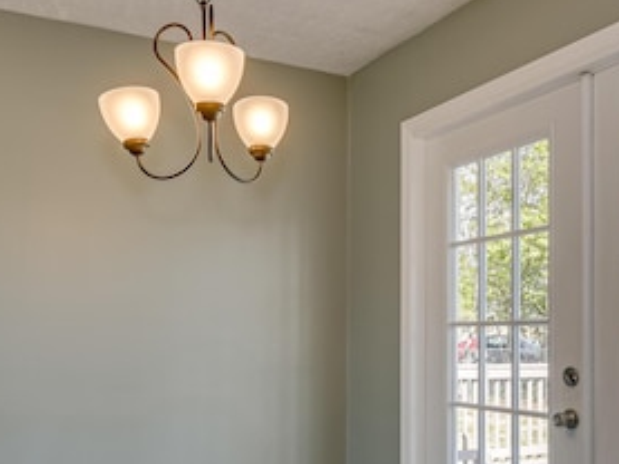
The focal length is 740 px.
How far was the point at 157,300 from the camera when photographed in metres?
3.24

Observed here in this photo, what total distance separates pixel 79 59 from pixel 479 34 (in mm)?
1638

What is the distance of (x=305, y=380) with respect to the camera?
11.5 ft

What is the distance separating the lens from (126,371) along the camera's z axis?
3.14 meters

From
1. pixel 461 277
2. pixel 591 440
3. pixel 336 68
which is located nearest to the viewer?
pixel 591 440

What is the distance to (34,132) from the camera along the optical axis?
310 cm

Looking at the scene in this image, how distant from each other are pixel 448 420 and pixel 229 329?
3.53ft

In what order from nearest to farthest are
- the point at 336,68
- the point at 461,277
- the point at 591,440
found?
the point at 591,440 < the point at 461,277 < the point at 336,68

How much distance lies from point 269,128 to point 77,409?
5.27ft

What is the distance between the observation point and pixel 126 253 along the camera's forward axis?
10.5 feet

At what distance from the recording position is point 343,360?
11.8 ft

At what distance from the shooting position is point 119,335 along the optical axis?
314cm

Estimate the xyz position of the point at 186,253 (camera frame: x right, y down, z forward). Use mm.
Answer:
(-548, 105, 3322)

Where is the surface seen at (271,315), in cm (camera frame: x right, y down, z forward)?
(-18, 40, 347)

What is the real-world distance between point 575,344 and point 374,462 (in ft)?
4.33

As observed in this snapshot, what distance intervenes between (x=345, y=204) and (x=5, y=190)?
1555mm

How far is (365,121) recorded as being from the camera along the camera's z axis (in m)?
3.64

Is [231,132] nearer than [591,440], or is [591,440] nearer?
[591,440]

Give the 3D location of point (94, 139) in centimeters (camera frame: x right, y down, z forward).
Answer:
(-90, -38, 320)

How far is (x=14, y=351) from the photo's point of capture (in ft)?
9.72

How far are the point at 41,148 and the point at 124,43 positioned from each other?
58 centimetres

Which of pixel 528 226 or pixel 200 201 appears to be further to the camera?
pixel 200 201

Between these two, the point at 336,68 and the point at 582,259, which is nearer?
the point at 582,259
